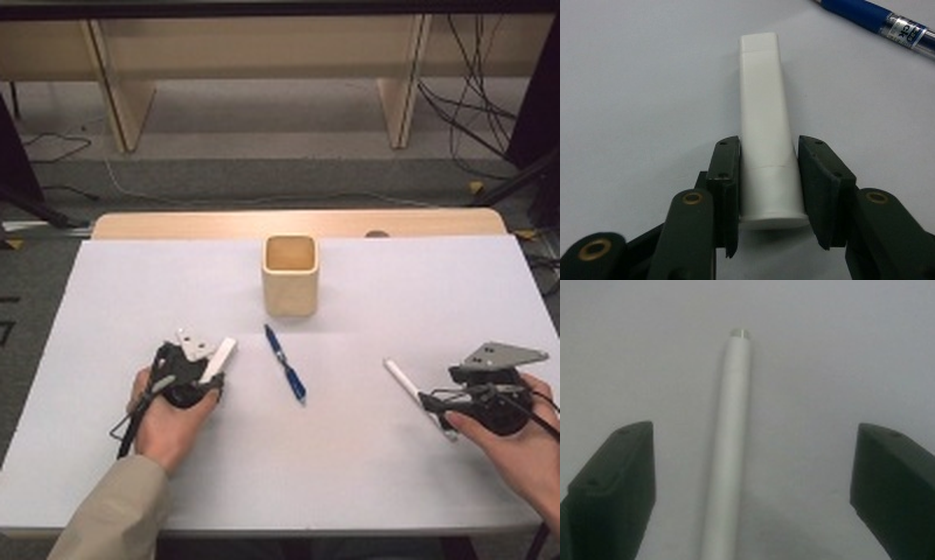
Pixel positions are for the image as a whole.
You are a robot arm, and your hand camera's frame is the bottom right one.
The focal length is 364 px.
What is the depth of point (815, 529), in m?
0.14
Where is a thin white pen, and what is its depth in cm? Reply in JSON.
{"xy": [730, 404], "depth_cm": 16.5}
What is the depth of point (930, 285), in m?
0.21
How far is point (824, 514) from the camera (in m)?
0.14
